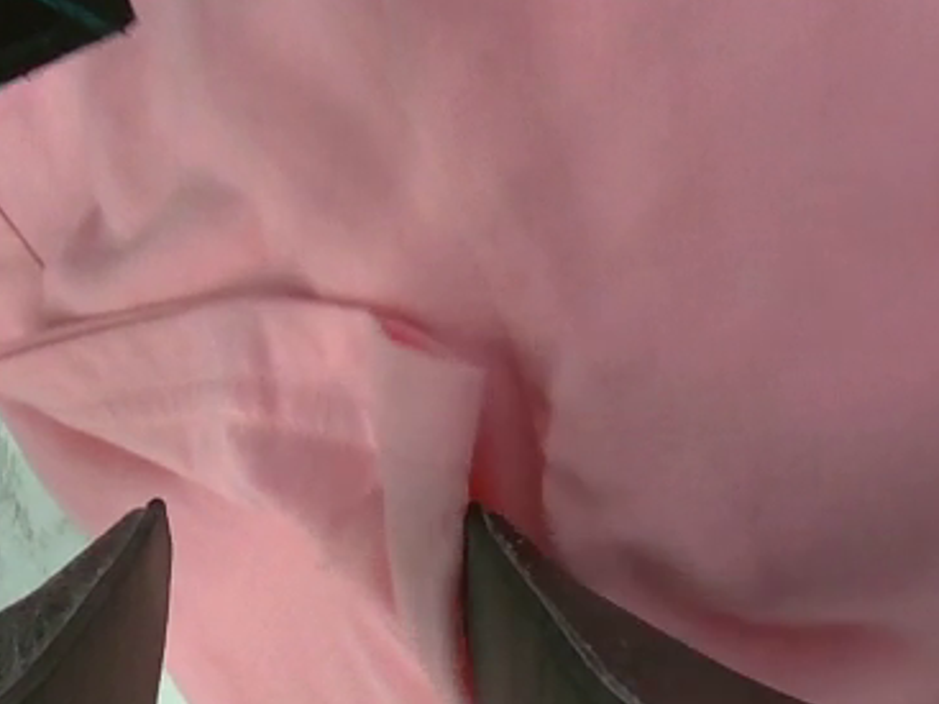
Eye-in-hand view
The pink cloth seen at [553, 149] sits 0.067 metres from the gripper's fingertips.
